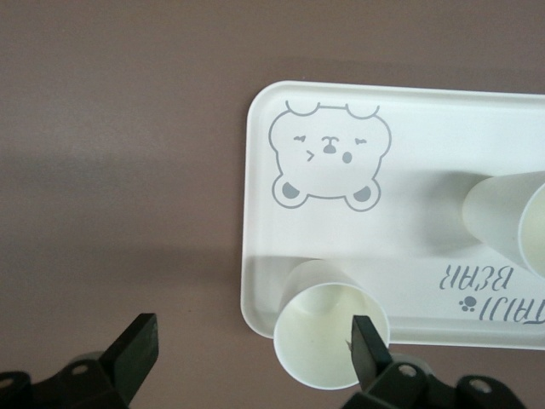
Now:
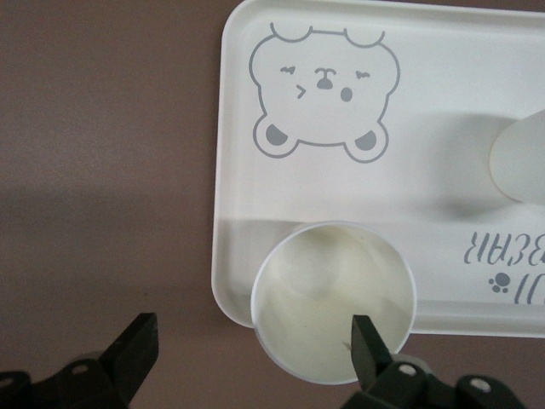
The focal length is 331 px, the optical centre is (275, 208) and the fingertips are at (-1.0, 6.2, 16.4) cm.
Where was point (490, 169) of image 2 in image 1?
[463, 215]
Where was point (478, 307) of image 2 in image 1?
[450, 322]
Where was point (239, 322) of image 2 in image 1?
[260, 333]
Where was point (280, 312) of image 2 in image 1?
[292, 330]
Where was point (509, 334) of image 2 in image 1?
[475, 344]
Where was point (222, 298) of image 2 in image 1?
[248, 315]
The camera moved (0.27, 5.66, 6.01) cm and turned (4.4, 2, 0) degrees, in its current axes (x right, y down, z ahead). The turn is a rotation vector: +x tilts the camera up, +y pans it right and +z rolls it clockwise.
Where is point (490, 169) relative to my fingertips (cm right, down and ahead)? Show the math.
In image 1: (463, 215)
Lens distortion: small
With the camera's turn undone = (463, 215) rotated by (-4.4, -2, 0) degrees = (449, 240)
Disparity in y = 240 - 169 = 71 px
Pixels from centre = 240 - 208 = 32 px
Depth = (focal length × move down - pixels from centre × move ahead) / disparity = (331 × 5.66 - 32 × 6.01) / 71 = (1873.46 - 192.32) / 71 = 1681.14 / 71 = 23.7 cm
Right of the camera ≈ 15.6 cm
Down from the camera ≈ -2.8 cm
Offset = (right, down, depth) - fingertips = (15.6, -2.8, 23.7) - (-1.0, 6.2, 16.4) = (16.6, -9.0, 7.3) cm
Between the fingers? no
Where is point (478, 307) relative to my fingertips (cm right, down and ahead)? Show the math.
In image 1: (450, 322)
Lens distortion: small
With the camera's turn undone = (450, 322) rotated by (-4.4, -2, 0) degrees = (440, 349)
Disparity in y = 349 - 307 = 42 px
Pixels from centre = 349 - 208 = 141 px
Depth = (focal length × move down - pixels from centre × move ahead) / disparity = (331 × 5.66 - 141 × 6.01) / 42 = (1873.46 - 847.41) / 42 = 1026.05 / 42 = 24.4 cm
Right of the camera ≈ 15.2 cm
Down from the camera ≈ 7.3 cm
Offset = (right, down, depth) - fingertips = (15.2, 7.3, 24.4) - (-1.0, 6.2, 16.4) = (16.2, 1.1, 8.0) cm
Between the fingers? no
